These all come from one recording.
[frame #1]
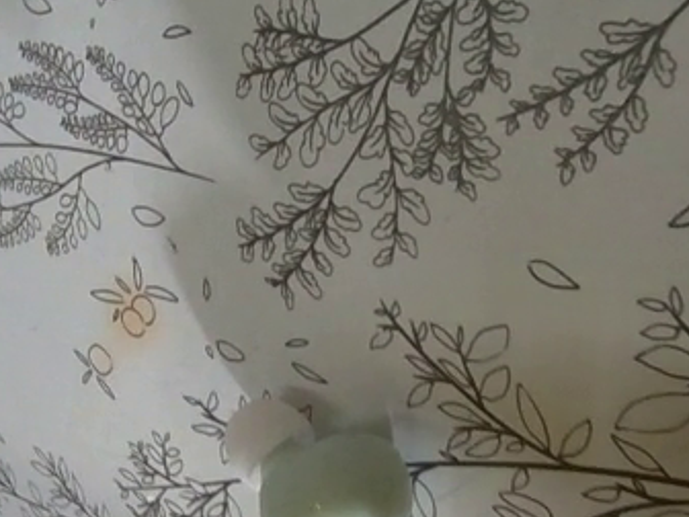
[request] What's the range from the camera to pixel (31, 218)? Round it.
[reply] 0.14 m.
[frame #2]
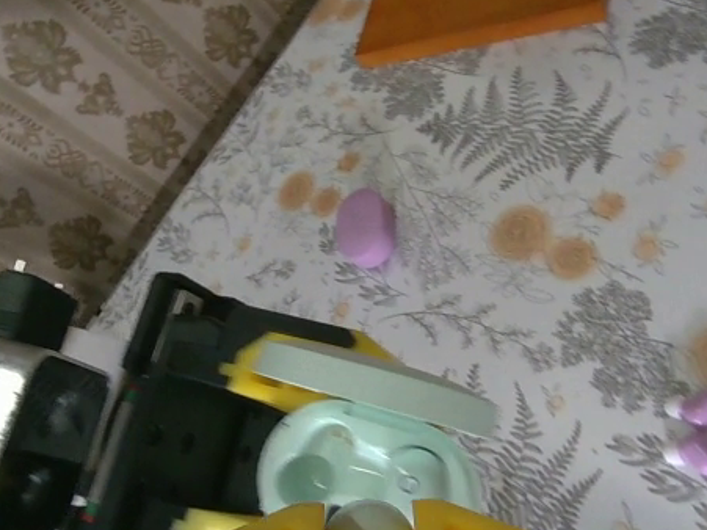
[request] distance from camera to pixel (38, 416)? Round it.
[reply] 0.13 m.
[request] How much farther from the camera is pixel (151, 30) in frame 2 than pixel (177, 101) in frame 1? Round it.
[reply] 0.53 m.
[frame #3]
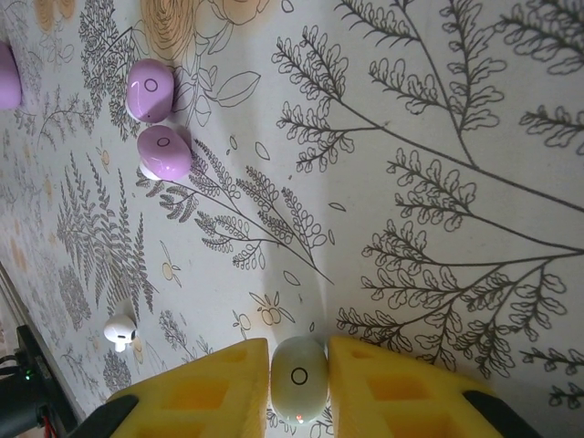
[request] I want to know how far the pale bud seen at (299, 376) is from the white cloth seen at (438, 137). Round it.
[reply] 0.06 m.
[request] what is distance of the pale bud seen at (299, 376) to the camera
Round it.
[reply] 0.09 m.
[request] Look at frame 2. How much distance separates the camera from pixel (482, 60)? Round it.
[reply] 0.49 m.
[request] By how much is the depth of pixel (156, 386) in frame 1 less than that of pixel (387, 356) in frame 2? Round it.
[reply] 0.05 m.
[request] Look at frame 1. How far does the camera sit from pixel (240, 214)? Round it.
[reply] 0.11 m.
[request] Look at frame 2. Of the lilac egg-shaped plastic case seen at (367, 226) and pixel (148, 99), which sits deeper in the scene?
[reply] Pixel (148, 99).
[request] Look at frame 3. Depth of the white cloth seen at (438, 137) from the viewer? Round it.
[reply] 0.07 m.
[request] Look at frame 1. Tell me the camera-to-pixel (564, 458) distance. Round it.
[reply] 0.09 m.
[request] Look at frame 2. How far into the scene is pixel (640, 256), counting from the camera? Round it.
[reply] 0.35 m.
